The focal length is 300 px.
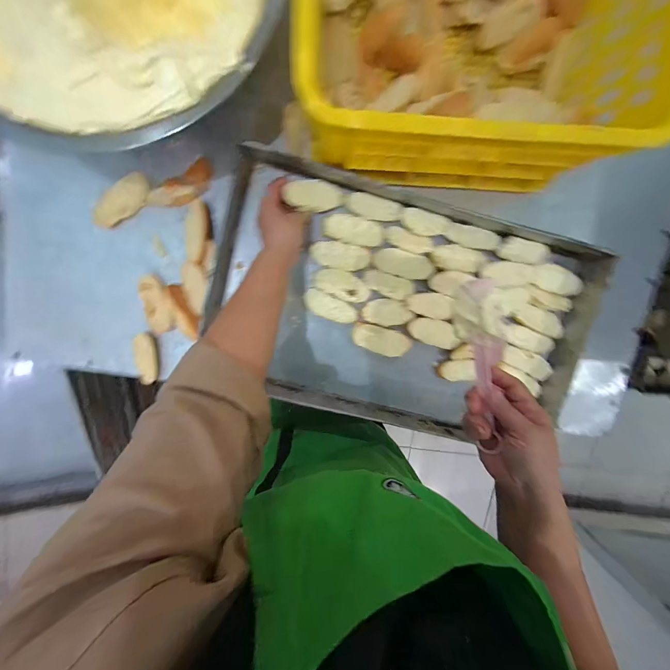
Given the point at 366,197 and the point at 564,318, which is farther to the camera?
the point at 564,318

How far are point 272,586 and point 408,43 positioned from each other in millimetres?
633

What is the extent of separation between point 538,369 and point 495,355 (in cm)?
29.4

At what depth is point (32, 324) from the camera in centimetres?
52.3

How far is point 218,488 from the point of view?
7.42 inches

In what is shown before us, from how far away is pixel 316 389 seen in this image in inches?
21.25

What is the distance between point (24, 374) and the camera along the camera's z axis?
751 mm

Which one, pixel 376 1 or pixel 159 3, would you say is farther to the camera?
pixel 376 1

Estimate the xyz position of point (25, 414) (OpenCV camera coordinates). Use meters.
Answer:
(-0.795, 0.205, 0.769)

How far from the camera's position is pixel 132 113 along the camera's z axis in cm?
32.4

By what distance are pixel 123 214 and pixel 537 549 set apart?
27.21 inches

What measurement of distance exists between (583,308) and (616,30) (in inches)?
14.52

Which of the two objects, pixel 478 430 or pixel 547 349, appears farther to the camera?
pixel 547 349

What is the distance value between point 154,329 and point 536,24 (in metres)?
0.747

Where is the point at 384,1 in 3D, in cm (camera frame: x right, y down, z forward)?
(7.0, -47.0, 42.3)

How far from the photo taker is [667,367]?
0.747 metres

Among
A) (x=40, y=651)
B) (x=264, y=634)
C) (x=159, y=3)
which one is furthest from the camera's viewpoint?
(x=159, y=3)

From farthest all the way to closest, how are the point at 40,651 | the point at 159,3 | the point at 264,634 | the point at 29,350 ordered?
the point at 29,350 > the point at 159,3 > the point at 264,634 > the point at 40,651

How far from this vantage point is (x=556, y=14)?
44.9 cm

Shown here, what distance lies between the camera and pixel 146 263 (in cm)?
51.2

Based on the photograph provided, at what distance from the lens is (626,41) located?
1.212 ft

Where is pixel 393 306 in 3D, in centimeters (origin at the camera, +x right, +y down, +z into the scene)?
(10.1, -4.9, 52.1)

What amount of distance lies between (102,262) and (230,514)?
1.681 feet
